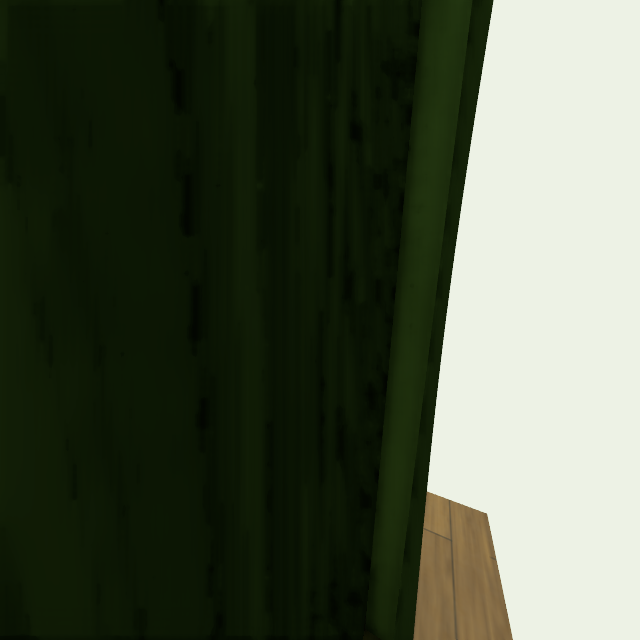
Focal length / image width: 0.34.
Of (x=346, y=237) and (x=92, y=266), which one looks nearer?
(x=92, y=266)

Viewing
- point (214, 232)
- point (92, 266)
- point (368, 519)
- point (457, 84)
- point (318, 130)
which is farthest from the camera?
point (368, 519)

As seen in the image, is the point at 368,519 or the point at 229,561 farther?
the point at 368,519

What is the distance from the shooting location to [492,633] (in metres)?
0.73

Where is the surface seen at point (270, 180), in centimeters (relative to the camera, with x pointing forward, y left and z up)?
(12.0, 2.4, 6.8)

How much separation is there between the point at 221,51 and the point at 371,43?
0.740 ft

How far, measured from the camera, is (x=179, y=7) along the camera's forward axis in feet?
0.24

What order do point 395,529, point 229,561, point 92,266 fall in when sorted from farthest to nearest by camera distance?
1. point 395,529
2. point 229,561
3. point 92,266

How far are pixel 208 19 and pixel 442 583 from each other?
1.35 meters

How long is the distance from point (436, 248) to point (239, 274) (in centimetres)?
47.8

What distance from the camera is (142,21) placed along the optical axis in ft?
0.21

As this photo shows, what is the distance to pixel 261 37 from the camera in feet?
0.34

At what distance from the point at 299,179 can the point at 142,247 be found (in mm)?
102

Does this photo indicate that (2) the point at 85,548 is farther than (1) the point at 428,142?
No

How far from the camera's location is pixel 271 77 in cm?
11.2

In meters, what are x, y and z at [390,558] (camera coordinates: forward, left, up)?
(0.654, -0.189, -0.638)

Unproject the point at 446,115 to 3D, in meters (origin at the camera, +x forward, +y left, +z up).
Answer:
(0.443, -0.229, 0.371)

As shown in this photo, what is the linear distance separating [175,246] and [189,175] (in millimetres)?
25

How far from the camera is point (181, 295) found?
84 mm

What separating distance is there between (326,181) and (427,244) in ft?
1.26

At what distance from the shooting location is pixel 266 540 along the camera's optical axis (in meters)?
0.15

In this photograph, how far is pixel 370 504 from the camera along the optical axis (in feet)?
1.80

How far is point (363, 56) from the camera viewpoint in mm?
211
